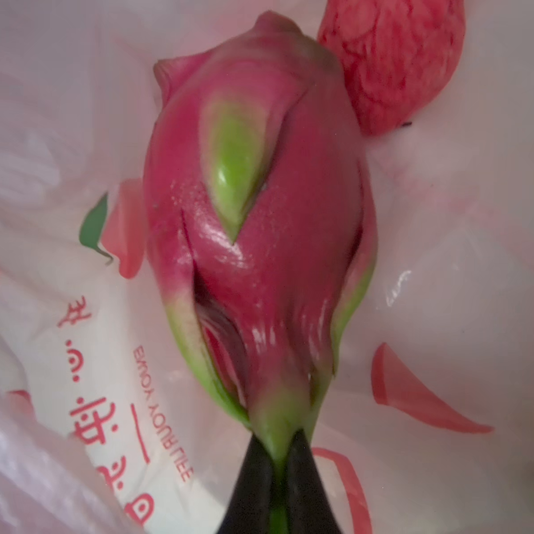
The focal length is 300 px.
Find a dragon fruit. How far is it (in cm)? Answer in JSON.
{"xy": [263, 240], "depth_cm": 6.9}
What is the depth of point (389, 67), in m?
0.12
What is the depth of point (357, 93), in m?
0.13
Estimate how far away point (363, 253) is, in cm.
8.4
